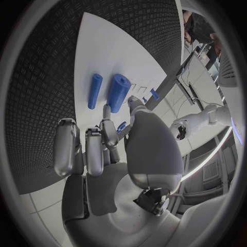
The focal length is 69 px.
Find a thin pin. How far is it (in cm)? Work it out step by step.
Pixel: (94, 91)
Edge pixels: (89, 108), (98, 74)
Apparent size = √((98 − 89)² + (108 − 74)²) = 35 px
Actual size ≈ 5.0 cm
Distance from the camera = focal length × actual size ÷ apparent size = 69 × 5.0 ÷ 35 = 9.9 cm
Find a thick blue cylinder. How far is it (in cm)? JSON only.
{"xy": [119, 92], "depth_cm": 11.3}
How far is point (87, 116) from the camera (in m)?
0.145
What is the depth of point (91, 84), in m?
0.089
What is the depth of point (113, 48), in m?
0.074
